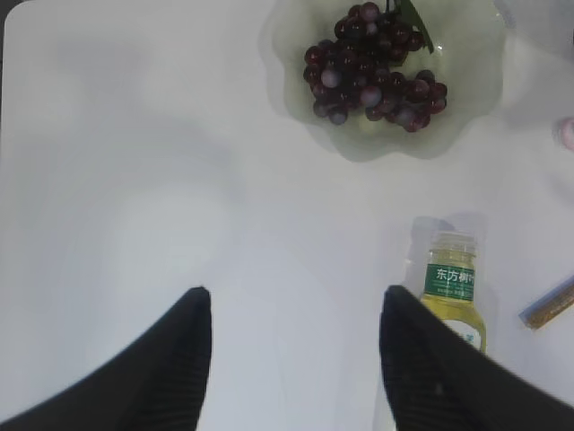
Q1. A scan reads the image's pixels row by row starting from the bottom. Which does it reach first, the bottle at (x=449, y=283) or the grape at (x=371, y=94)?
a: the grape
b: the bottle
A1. b

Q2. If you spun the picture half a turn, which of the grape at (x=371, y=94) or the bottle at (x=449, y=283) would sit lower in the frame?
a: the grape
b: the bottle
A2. a

